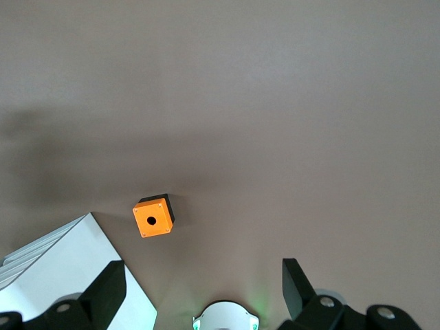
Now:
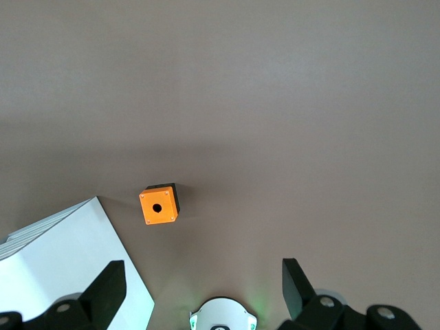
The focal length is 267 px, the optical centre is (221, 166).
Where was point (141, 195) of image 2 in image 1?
[134, 209]
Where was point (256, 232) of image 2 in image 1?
[251, 235]
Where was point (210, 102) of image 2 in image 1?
[197, 112]
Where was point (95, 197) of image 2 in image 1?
[89, 213]
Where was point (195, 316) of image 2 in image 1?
[198, 321]
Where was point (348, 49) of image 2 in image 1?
[330, 50]
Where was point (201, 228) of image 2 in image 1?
[197, 235]
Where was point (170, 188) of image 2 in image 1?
[162, 199]
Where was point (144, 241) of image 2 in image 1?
[142, 252]
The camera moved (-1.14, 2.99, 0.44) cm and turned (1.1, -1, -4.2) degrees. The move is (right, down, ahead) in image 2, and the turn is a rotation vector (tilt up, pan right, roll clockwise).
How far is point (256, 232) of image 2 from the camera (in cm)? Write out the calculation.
In image 1: (251, 235)
Lens distortion: small
With the camera's turn undone = (251, 235) rotated by (-1.1, 1, 4.2) degrees = (251, 243)
Shift in y = 243 − 232 = 11 px
Pixels from centre = 243 − 166 = 77 px
Depth = (focal length × move down − pixels from centre × move ahead) ÷ shift = (267 × 2.99 − 77 × 0.44) ÷ 11 = (798.33 − 33.88) ÷ 11 = 764.45 ÷ 11 = 69.5 cm
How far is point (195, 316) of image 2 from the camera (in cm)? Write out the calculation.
In image 1: (198, 321)
Lens distortion: small
With the camera's turn undone = (198, 321) rotated by (-1.1, 1, 4.2) degrees = (191, 326)
Shift in y = 326 − 316 = 10 px
Pixels from centre = 326 − 166 = 160 px
Depth = (focal length × move down − pixels from centre × move ahead) ÷ shift = (267 × 2.99 − 160 × 0.44) ÷ 10 = (798.33 − 70.4) ÷ 10 = 727.93 ÷ 10 = 72.8 cm
